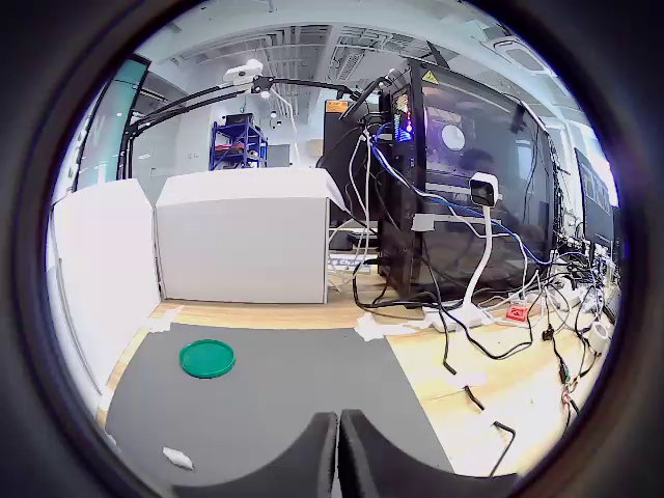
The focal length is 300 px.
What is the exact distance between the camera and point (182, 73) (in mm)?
2328

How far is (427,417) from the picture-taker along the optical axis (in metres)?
0.24

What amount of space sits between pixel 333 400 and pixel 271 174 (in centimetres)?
39.3

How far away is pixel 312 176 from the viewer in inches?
20.05

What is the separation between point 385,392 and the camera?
29.5cm

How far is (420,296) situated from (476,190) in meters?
0.22

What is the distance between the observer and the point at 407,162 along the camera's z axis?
1.617 ft

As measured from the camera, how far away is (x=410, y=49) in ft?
8.77

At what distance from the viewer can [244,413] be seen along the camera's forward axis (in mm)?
250

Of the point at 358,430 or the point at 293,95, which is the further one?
the point at 293,95

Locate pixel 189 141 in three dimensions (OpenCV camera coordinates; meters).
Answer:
(-2.000, -1.591, 3.182)

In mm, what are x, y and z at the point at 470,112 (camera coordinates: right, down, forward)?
(265, -284, 433)

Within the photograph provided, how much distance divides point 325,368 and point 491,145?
1.646 feet

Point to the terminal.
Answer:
(177, 458)

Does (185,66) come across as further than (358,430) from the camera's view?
Yes

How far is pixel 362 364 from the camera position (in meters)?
0.35

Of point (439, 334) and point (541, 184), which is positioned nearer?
point (439, 334)

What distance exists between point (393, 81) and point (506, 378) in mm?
571
